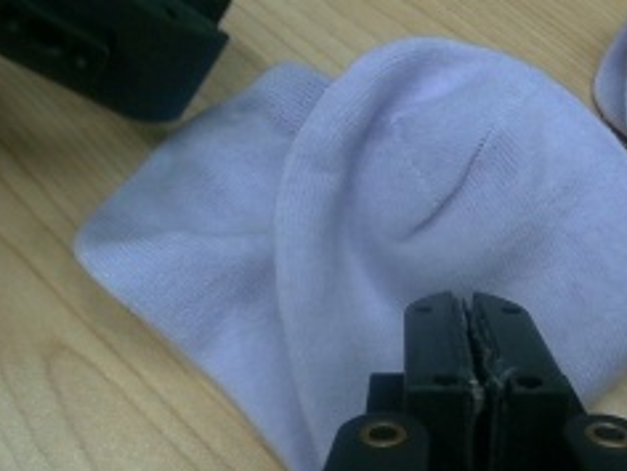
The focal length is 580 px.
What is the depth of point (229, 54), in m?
0.152
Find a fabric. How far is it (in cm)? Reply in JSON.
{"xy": [397, 184], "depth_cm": 10.6}
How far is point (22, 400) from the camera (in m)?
0.109
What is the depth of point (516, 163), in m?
0.112
